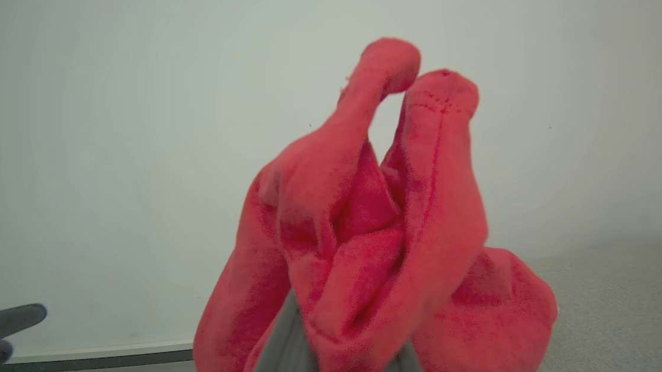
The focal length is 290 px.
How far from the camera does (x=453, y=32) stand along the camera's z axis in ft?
1.941

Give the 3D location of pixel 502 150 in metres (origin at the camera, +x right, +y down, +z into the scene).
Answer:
(0.385, -0.082, 0.642)

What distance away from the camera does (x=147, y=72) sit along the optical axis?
622 mm

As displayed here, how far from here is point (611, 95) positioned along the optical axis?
1.986 ft

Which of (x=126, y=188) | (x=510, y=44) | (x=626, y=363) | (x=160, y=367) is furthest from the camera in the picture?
(x=160, y=367)

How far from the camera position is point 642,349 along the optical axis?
0.839 feet

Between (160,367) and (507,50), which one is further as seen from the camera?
(160,367)

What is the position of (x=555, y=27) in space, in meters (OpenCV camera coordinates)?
(0.459, -0.326, 0.581)

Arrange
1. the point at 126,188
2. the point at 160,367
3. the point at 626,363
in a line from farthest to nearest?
the point at 160,367
the point at 126,188
the point at 626,363

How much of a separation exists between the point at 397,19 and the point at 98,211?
2.588 ft

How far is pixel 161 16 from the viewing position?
59.7 cm

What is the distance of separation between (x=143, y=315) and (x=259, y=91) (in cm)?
66.5

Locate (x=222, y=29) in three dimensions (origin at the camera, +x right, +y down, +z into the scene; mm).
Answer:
(-214, -307, 601)

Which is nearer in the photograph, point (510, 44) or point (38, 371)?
point (510, 44)

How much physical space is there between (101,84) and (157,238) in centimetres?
35.1

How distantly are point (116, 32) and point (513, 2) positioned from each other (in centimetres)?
78.9

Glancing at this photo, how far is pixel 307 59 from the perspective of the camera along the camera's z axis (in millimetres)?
611

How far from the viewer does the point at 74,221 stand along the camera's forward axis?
2.299 ft

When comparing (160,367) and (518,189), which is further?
(160,367)

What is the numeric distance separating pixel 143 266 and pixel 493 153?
88.4 cm

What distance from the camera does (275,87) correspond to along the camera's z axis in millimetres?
625

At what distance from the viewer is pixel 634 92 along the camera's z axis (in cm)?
60.1

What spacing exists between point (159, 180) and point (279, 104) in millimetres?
325
